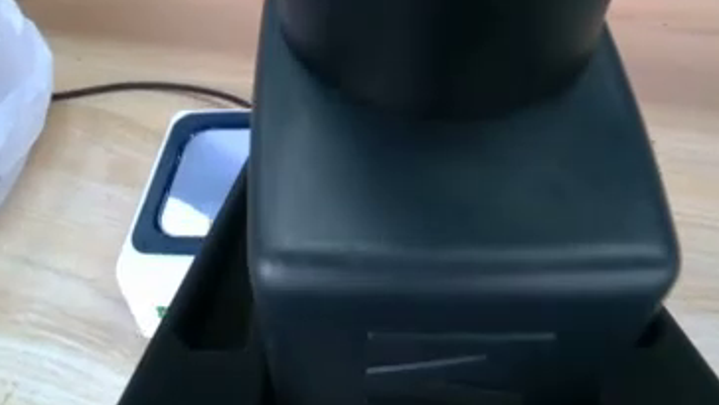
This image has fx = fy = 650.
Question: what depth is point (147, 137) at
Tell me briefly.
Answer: Maybe 44.6 centimeters.

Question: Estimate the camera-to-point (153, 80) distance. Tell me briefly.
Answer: That's 49.5 centimeters.

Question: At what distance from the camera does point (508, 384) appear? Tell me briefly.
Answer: It's roughly 7.1 centimeters from the lens.

